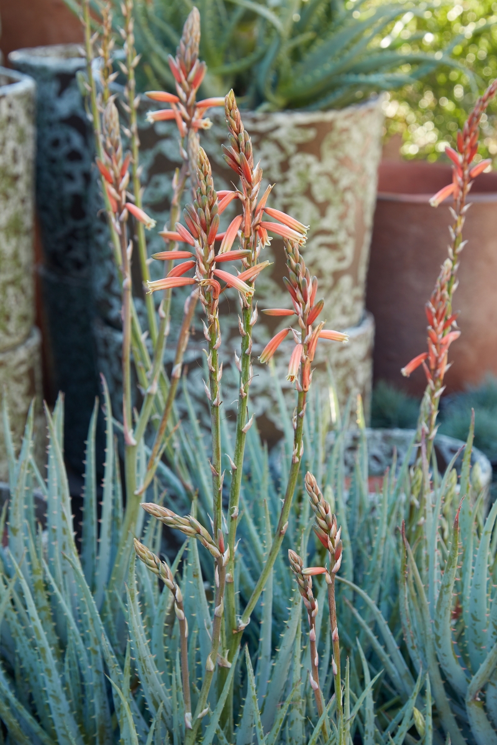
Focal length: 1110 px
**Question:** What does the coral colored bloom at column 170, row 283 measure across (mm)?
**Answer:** 8 mm

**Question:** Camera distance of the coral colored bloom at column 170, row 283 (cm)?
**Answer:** 74.9 cm

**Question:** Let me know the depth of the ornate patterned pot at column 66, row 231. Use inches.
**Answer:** 61.0 in

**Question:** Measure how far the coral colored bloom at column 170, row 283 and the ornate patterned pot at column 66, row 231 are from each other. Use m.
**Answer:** 0.838 m

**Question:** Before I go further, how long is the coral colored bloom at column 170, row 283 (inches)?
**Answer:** 1.3 in

